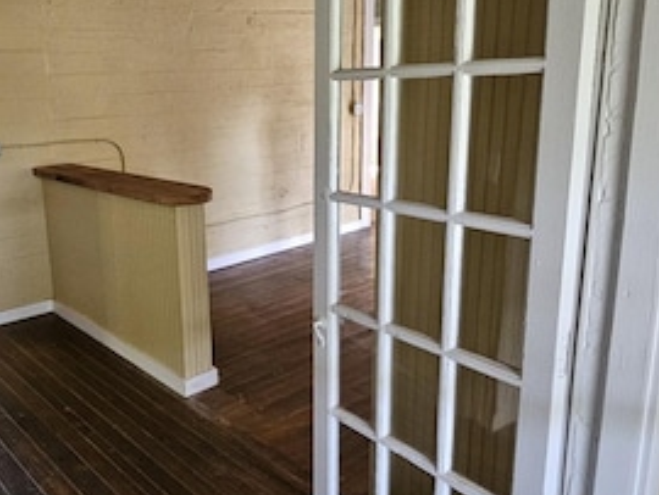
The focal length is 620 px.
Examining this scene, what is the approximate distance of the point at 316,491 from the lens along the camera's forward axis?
2008 millimetres

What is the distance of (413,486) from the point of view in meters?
2.13

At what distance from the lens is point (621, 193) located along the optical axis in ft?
4.30

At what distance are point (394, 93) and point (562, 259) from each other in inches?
20.6

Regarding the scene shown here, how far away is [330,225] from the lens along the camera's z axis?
171cm

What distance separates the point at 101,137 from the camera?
12.9ft

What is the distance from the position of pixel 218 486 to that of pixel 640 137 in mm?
1851

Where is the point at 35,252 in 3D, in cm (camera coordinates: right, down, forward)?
(-192, 3, 373)

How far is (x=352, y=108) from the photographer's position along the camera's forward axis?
5342 mm

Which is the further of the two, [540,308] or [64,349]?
[64,349]

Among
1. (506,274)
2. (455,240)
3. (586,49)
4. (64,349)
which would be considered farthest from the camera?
(64,349)

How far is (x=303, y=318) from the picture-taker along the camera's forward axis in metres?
4.02

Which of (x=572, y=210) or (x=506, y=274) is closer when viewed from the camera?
(x=572, y=210)

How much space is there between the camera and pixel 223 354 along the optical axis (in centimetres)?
344

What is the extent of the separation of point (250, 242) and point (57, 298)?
180 centimetres

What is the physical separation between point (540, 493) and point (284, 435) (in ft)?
4.73

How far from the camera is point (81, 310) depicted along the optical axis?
362 cm

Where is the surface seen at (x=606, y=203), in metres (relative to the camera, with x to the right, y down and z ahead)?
(0.49, -0.09, 1.32)

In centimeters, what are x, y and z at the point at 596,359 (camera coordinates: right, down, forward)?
(49, 22, 139)

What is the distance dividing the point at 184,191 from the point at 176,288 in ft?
1.53

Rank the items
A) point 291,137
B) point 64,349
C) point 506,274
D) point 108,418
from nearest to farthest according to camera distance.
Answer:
point 506,274, point 108,418, point 64,349, point 291,137

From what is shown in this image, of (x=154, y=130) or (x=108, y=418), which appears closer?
(x=108, y=418)

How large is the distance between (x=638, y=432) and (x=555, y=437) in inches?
5.7
